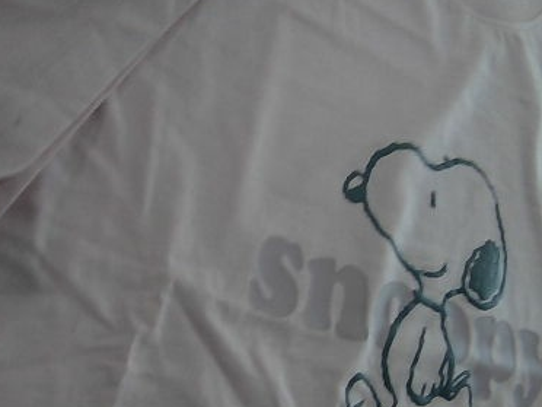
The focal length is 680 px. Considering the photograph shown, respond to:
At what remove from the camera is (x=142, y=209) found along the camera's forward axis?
0.864ft

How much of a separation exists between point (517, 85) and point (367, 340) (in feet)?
0.593

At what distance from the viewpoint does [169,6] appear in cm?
28.1

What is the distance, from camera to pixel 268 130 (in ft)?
0.993

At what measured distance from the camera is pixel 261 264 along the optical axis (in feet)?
0.952

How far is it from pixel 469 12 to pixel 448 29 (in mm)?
21

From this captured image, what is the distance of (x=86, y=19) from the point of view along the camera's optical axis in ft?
0.849

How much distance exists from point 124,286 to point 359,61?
163 mm

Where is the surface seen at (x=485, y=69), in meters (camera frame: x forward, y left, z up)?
(0.386, -0.118, 0.073)

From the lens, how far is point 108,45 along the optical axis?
0.261 m

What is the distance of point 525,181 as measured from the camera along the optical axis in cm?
39.2

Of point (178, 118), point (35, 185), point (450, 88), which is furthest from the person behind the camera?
point (450, 88)

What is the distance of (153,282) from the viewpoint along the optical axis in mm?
260

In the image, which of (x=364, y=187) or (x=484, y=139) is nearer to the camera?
(x=364, y=187)

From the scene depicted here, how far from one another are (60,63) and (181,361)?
0.397 feet

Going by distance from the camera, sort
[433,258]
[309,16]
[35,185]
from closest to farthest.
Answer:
[35,185], [309,16], [433,258]

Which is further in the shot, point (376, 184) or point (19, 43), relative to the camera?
point (376, 184)

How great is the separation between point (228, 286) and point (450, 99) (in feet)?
0.555

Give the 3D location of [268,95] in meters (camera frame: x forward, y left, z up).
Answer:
(0.306, 0.001, 0.048)

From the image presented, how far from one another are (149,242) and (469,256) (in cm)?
18.2

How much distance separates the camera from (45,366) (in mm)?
235

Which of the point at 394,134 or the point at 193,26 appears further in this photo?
the point at 394,134

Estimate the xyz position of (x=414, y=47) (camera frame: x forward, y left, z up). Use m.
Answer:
(0.359, -0.073, 0.080)
